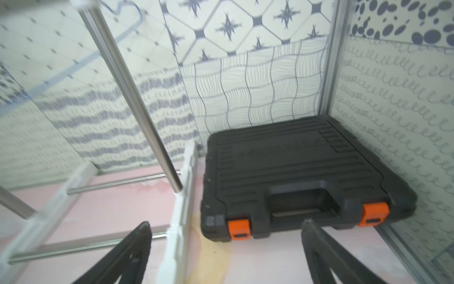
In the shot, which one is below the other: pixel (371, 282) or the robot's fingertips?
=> Pixel (371, 282).
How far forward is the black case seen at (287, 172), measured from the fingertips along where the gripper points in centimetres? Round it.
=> 20 centimeters.
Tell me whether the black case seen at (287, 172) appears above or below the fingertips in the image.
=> Above.
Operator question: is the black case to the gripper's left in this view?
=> No.
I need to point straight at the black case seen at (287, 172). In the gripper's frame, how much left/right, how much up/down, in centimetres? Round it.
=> Right by 13 centimeters and down by 11 centimeters.
